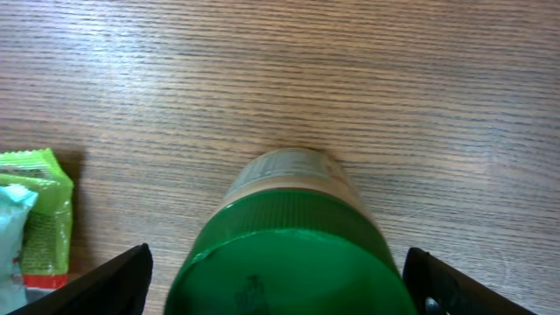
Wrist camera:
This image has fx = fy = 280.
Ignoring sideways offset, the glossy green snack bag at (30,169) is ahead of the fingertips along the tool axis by six centimetres.
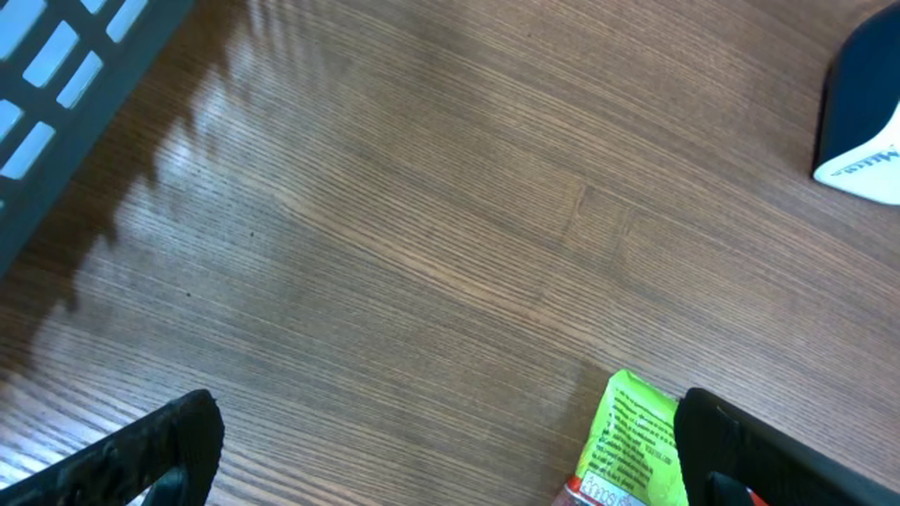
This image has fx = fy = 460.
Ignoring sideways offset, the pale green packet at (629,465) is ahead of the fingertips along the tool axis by ten centimetres.
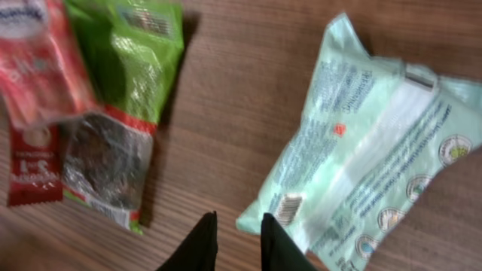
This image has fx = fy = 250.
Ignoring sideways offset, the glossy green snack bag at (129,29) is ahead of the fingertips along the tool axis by eleven centimetres.
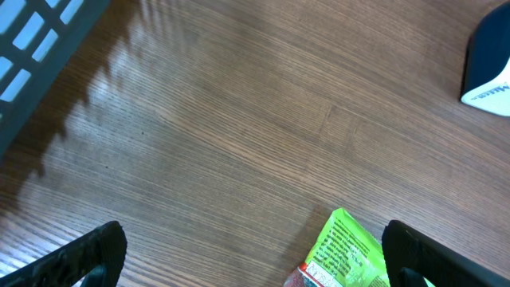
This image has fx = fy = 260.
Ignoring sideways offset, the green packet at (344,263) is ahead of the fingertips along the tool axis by ten centimetres.
